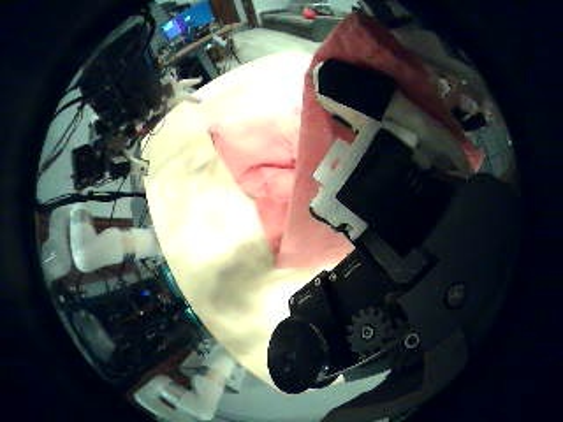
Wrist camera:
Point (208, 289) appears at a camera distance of 11.0 in.
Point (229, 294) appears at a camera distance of 10.7 in.
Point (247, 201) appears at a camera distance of 11.2 in.
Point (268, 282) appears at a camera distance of 10.4 in.
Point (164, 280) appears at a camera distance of 13.7 in.
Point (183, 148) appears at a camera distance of 12.6 in.
